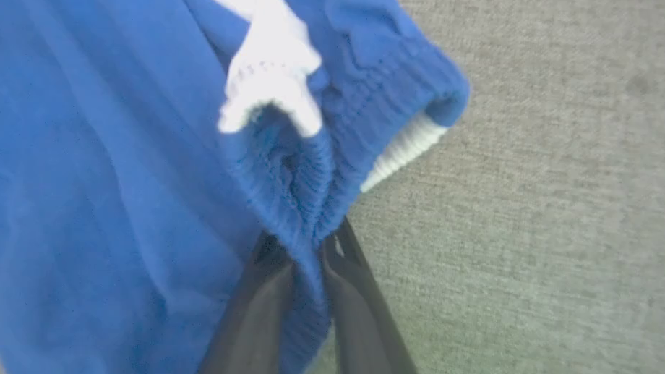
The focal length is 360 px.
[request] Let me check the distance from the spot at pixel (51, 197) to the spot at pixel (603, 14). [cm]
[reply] 16.4
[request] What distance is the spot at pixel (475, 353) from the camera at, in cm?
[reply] 9.7
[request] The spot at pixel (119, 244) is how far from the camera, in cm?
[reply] 10.3
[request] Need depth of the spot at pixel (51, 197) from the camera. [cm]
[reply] 10.0
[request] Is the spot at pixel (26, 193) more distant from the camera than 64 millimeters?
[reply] yes
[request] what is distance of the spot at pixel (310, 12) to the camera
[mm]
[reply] 92
